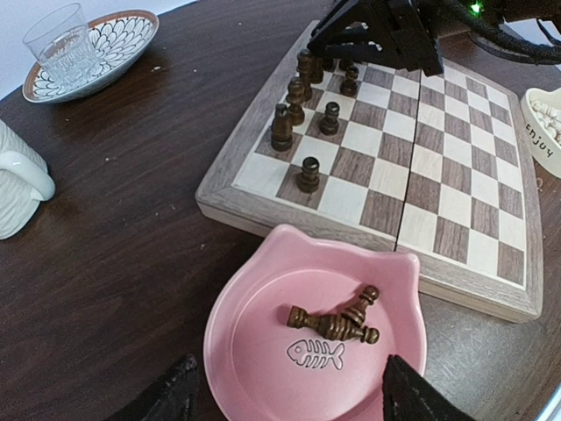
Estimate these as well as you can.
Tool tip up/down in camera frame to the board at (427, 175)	up
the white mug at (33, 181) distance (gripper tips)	24.3 cm
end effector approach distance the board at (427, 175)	14.8 cm
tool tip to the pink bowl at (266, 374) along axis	4.8 cm
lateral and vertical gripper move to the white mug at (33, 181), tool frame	21.2 cm left, 4.1 cm up
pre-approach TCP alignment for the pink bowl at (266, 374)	1.6 cm left, 6.9 cm down
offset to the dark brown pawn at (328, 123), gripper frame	2.8 cm right, 6.4 cm up, 16.9 cm forward
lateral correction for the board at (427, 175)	right
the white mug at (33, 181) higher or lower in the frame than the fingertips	higher
